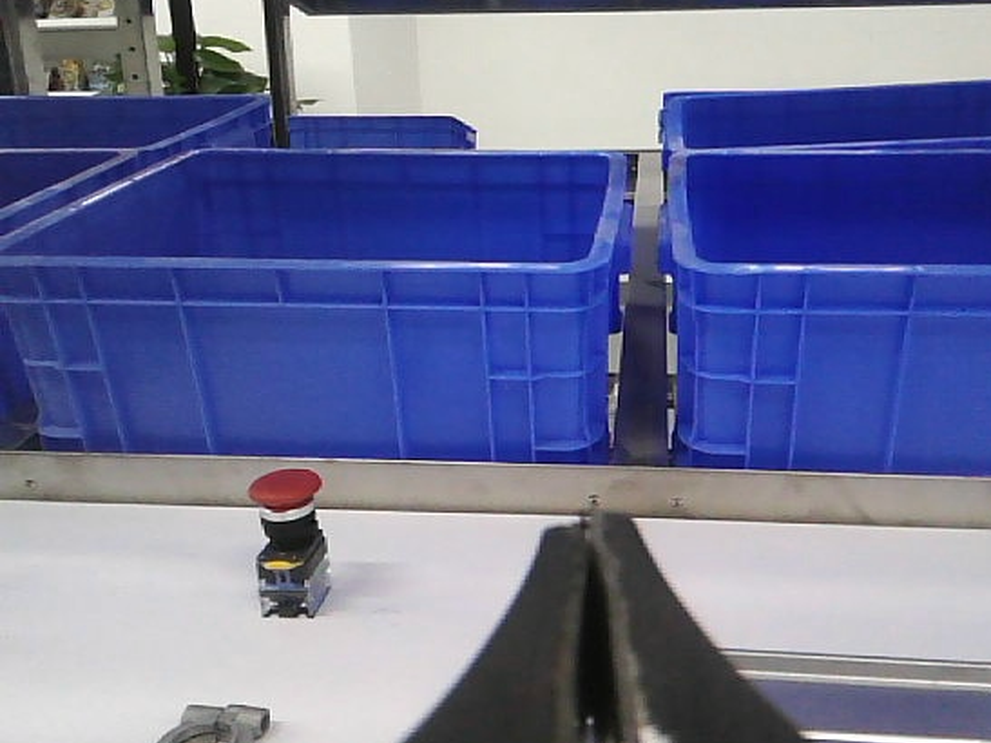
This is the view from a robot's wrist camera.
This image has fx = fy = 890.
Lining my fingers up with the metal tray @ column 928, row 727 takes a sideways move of 155 mm right.
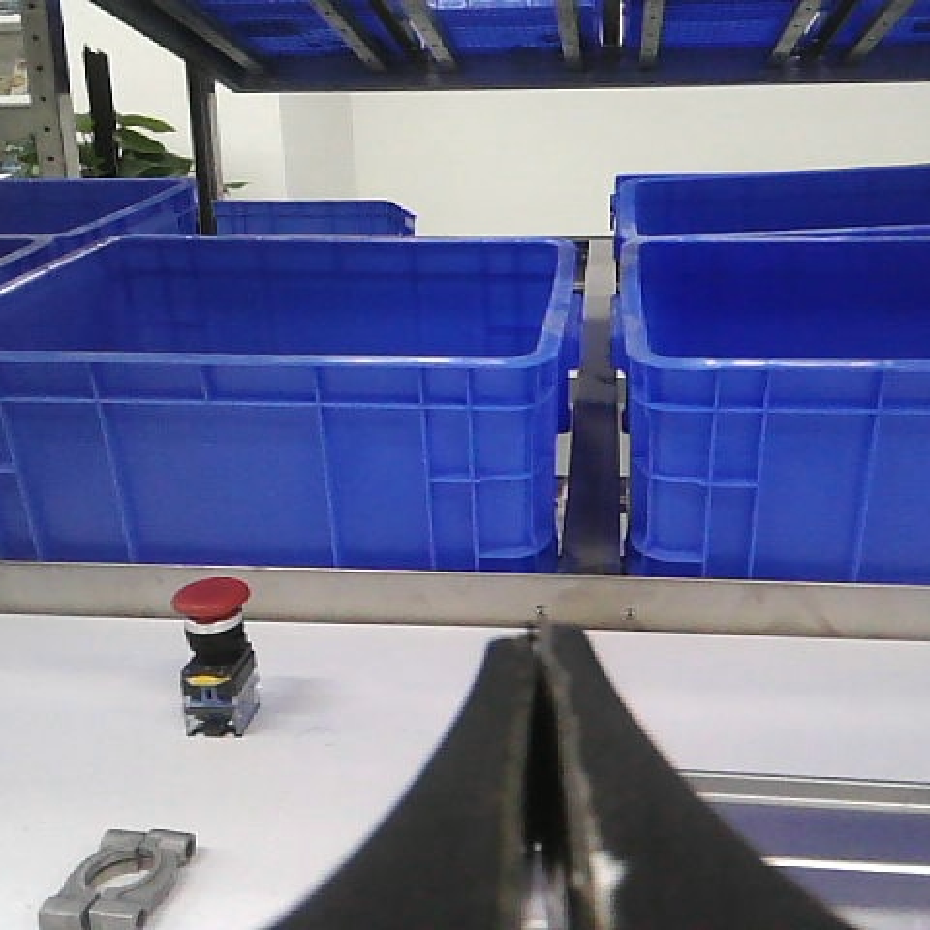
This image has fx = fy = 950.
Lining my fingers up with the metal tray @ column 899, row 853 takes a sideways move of 156 mm right.
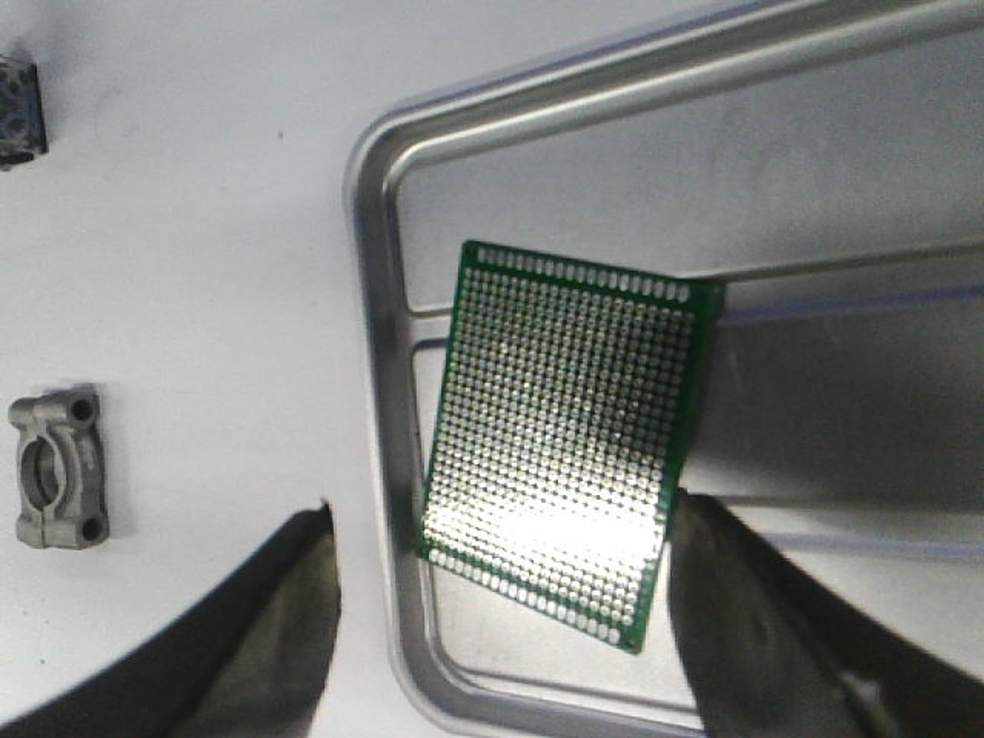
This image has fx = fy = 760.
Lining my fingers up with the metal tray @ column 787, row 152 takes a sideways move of 52 mm right.
